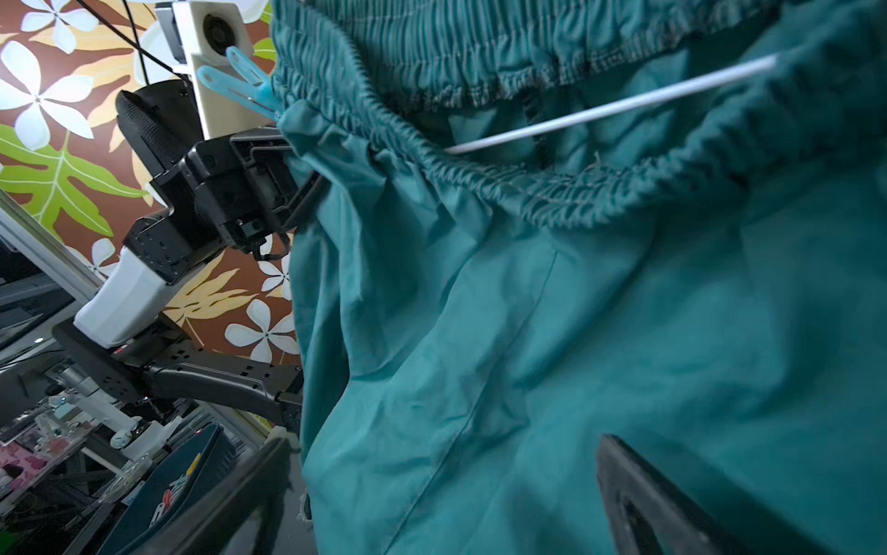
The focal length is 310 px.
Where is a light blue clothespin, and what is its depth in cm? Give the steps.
Location: (251, 93)
Edge pixels: (234, 101), (254, 63)
Size in pixels = sqrt((254 - 234)^2 + (101 - 63)^2) = 43 px
True size: about 2.6 cm
Distance from the camera = focal length * true size / size in pixels = 310 * 2.6 / 43 = 18.7 cm
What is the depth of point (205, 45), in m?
0.195
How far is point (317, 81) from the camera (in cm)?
14.9
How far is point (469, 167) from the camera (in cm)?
12.6
